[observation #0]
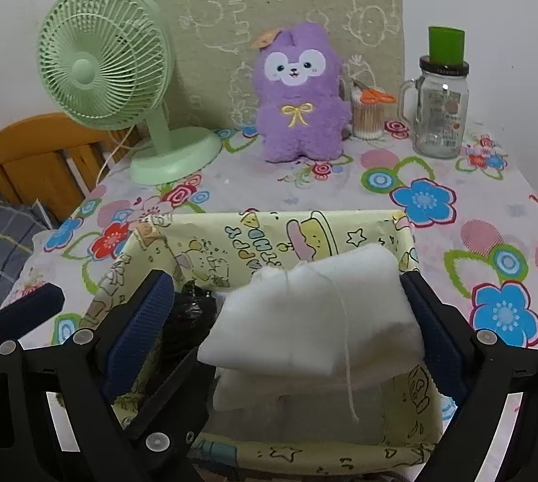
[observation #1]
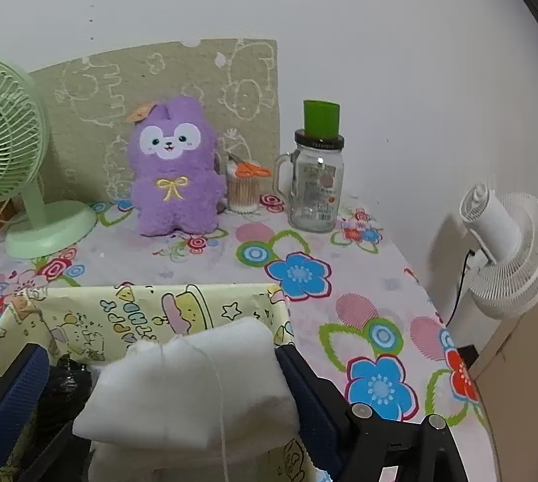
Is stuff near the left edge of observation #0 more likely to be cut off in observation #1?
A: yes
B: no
A
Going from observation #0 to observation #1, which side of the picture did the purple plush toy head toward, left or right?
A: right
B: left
B
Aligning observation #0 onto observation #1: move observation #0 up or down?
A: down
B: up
A
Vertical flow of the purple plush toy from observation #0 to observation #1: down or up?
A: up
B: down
B
